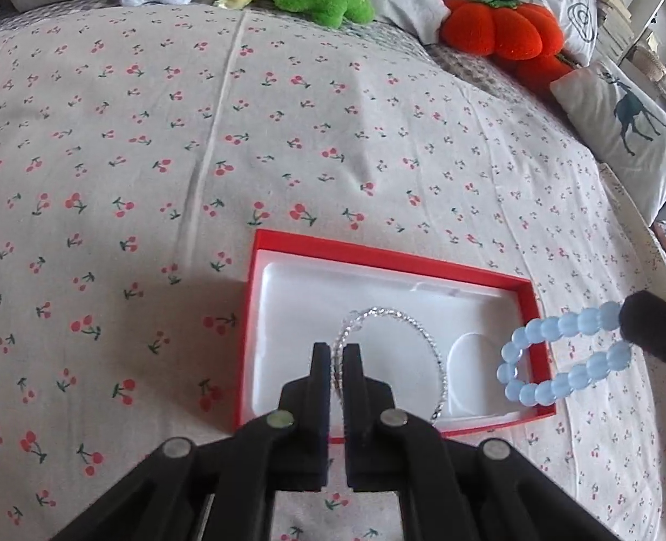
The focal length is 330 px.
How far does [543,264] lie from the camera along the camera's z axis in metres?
0.306

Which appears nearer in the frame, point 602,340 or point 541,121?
point 602,340

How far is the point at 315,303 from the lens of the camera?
0.532 ft

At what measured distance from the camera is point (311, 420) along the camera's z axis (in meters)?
0.079

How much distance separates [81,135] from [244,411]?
242mm

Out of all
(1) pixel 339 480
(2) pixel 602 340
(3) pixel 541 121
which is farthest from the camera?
(3) pixel 541 121

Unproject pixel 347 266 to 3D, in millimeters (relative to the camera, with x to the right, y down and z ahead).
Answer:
(8, -2, 171)

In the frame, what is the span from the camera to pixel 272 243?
157 millimetres

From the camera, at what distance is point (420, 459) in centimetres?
6.3

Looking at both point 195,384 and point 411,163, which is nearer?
point 195,384

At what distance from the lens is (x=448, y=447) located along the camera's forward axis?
71 mm

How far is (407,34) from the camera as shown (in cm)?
55.9

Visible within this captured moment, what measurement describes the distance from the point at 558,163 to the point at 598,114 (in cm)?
34.7

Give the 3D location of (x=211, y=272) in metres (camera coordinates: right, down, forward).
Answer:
(-0.071, 0.001, 0.186)

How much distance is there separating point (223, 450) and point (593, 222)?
1.786ft

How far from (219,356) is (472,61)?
2.370 feet

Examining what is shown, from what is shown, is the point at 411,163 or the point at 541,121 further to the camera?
the point at 541,121

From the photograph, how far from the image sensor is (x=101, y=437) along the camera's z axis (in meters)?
0.119

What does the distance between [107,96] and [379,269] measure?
0.266 meters

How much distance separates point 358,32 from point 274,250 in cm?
45.7

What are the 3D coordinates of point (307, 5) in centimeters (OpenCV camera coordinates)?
(-3.9, -39.5, 37.9)

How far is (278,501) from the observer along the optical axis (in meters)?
0.139

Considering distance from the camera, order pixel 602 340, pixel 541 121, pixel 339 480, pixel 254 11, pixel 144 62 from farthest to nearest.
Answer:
pixel 541 121 > pixel 254 11 > pixel 602 340 > pixel 144 62 > pixel 339 480
